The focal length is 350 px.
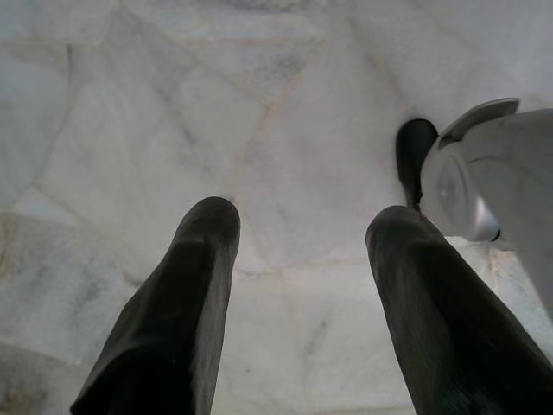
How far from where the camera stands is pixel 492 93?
1.748 ft

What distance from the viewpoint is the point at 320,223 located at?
614mm

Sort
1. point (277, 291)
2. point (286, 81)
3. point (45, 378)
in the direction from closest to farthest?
point (286, 81), point (277, 291), point (45, 378)

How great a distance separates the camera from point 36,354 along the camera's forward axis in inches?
30.85

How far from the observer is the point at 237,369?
701 mm

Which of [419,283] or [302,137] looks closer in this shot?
[419,283]

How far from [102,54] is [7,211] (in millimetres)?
377

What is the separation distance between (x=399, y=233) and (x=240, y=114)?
0.539m

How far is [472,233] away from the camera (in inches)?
9.94

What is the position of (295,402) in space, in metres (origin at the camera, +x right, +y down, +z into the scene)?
(0.032, 0.397, 0.700)

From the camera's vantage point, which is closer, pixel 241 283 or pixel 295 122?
pixel 295 122

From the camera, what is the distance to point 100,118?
62.8 centimetres

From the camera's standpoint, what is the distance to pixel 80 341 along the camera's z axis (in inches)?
29.46

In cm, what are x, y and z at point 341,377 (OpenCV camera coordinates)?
(12.2, 33.2, 67.3)

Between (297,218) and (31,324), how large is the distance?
64.3 cm

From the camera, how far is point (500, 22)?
1.675 feet

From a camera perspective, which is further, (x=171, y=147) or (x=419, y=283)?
(x=171, y=147)

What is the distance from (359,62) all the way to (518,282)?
45.8 centimetres

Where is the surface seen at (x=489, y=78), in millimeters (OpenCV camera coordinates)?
(323, -197, 529)

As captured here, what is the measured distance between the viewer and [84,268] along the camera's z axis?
0.699 m

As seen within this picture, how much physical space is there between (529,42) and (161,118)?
23.39 inches

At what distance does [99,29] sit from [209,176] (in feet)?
1.019

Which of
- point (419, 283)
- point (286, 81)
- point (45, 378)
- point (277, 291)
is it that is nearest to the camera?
point (419, 283)
